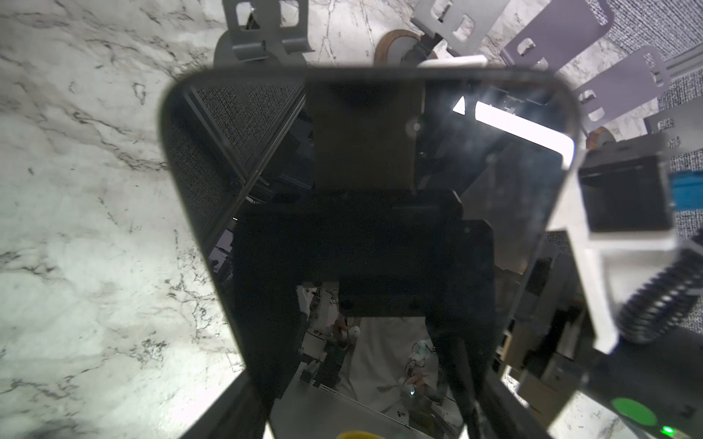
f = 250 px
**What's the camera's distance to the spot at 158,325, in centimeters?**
about 18.3 cm

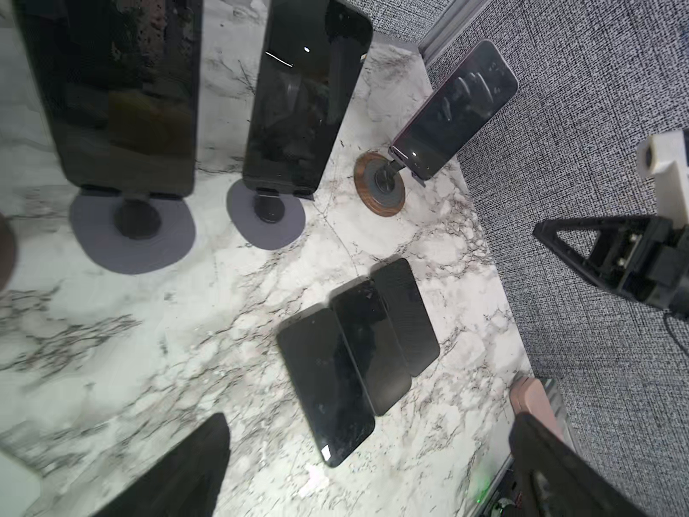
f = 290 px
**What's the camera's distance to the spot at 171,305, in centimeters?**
about 26.7 cm

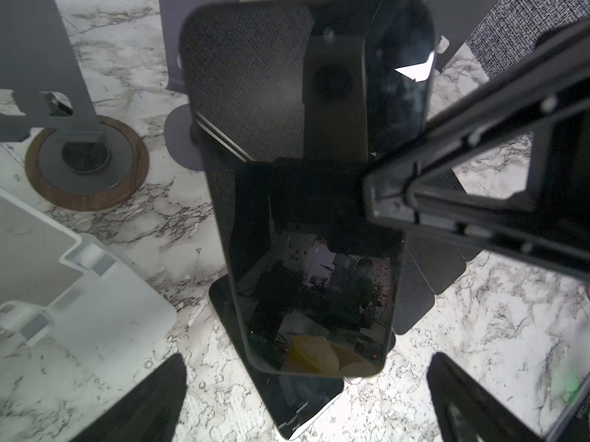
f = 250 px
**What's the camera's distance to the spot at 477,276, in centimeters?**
about 31.9 cm

